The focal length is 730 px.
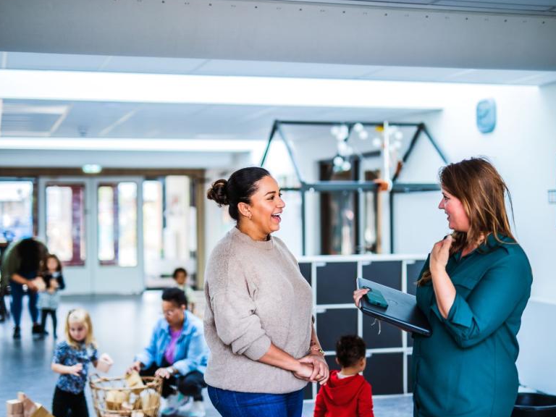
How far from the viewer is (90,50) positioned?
3.41 metres

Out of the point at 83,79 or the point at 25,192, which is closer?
the point at 83,79

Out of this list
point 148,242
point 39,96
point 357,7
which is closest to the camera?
point 357,7

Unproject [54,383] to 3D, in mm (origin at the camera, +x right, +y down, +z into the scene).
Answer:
(-1924, 1507, 6273)

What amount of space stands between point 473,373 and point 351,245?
22.9 feet

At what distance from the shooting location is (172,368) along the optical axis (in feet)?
16.3

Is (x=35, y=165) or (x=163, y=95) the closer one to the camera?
(x=163, y=95)

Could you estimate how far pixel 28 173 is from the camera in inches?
530

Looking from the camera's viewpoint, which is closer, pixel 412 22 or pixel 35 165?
pixel 412 22

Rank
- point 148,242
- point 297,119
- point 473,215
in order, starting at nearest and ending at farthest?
1. point 473,215
2. point 297,119
3. point 148,242

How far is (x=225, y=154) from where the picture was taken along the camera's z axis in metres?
13.0

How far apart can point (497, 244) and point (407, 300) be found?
41 cm

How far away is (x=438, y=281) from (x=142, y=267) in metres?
12.6

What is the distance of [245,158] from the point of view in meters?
12.2

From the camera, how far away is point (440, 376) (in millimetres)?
2084

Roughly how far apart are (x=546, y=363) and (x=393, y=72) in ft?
7.72

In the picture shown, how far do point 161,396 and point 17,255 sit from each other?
5.10 meters

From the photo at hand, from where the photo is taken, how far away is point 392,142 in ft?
24.7

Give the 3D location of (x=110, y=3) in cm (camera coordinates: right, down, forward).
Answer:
(-76, -93, 331)

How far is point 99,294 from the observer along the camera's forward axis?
14.0m

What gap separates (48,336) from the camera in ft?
29.8

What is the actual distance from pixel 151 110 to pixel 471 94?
3064 mm

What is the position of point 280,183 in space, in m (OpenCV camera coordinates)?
(0.04, -0.37, 10.84)
